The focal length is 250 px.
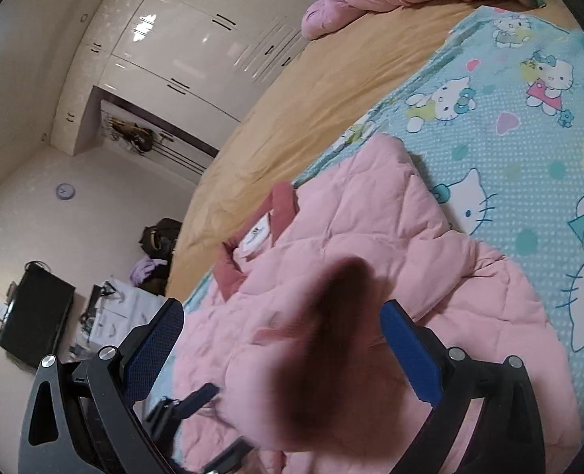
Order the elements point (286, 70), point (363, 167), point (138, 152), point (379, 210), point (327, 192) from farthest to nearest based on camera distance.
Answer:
point (138, 152), point (286, 70), point (327, 192), point (363, 167), point (379, 210)

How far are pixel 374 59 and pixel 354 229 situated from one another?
48.4 cm

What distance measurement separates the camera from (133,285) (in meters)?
1.639

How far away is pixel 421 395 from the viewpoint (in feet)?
0.211

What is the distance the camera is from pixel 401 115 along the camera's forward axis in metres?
0.298

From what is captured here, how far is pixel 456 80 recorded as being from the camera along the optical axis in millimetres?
230

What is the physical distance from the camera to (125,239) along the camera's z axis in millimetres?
2093

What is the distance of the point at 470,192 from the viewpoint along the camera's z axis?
0.185m

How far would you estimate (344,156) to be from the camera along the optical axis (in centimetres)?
37.4

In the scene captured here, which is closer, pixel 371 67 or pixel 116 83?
pixel 371 67

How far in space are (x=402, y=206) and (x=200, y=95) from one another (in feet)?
8.236

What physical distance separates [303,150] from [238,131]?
101.4 centimetres

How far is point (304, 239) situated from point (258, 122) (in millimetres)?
952

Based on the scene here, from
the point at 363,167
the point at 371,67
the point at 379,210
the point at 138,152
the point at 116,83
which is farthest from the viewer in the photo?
the point at 138,152

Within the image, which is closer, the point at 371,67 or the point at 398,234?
the point at 398,234

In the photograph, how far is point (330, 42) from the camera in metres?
0.827

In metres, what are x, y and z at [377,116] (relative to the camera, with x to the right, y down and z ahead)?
(0.136, -0.190, 0.335)

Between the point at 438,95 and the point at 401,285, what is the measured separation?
273mm

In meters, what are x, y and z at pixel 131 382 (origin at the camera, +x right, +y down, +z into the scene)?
(-0.054, 0.050, 0.059)

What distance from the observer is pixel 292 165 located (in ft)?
1.676

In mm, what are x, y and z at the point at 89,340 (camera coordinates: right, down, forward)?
(-1295, 678, 1062)

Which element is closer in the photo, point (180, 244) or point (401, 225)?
point (401, 225)

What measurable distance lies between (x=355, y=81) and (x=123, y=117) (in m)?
2.901
